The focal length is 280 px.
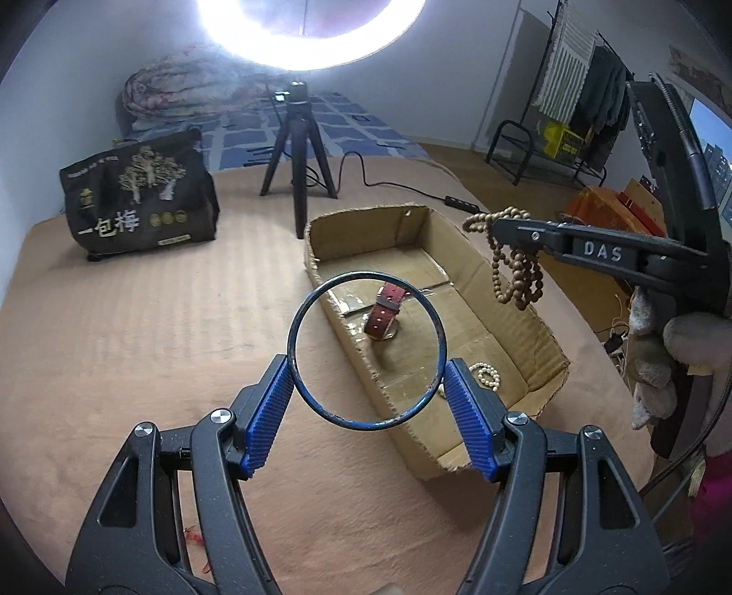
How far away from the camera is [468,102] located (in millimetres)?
1580

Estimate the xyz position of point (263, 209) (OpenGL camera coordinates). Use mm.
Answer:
(-153, 117, -387)

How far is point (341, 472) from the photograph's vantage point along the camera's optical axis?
18.2 centimetres

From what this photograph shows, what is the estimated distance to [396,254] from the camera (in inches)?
13.76

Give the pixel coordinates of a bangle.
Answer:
[366, 350]

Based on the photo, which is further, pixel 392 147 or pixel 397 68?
pixel 397 68

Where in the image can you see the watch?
(384, 315)

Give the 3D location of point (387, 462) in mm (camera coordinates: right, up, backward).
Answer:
(16, -138, -192)

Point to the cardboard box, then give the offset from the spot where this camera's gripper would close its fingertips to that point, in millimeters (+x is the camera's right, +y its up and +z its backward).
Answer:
(544, 352), offset (174, -28, -101)

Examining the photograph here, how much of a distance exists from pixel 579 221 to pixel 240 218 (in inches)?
65.85

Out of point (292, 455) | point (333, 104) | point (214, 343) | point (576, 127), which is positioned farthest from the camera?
point (576, 127)

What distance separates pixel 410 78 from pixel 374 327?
1749mm

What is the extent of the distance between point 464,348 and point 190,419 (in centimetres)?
26.6

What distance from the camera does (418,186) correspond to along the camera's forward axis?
51.7 cm

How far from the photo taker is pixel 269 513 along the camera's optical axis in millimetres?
148

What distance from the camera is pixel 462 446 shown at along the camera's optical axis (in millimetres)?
199

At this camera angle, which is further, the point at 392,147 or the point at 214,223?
the point at 392,147

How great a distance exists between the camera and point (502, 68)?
137.9 cm

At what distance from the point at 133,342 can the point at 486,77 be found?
88.27 inches

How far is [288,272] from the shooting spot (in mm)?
311
